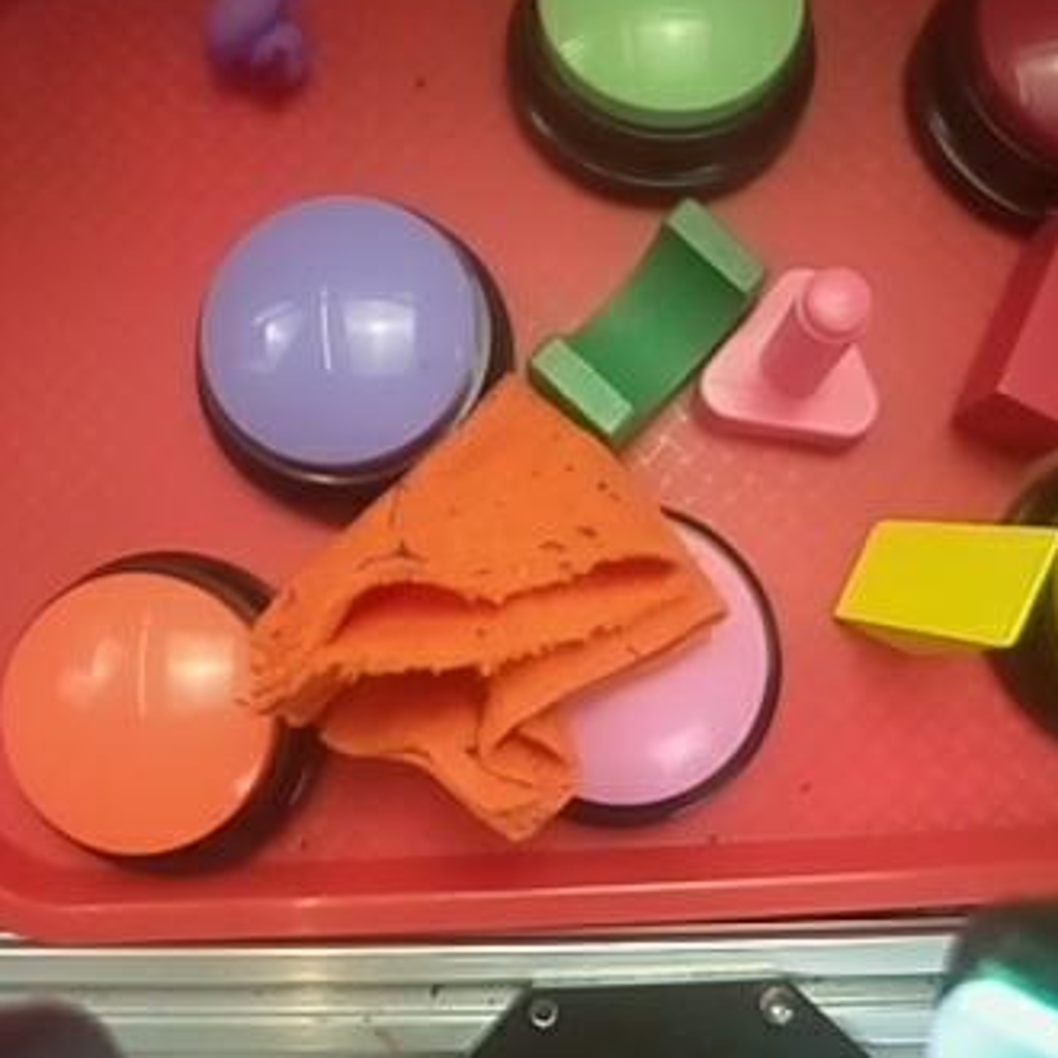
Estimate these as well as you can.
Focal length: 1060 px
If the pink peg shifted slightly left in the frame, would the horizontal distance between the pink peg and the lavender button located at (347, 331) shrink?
Yes.
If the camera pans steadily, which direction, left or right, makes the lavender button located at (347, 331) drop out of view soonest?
Right.
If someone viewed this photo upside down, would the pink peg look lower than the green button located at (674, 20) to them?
No.
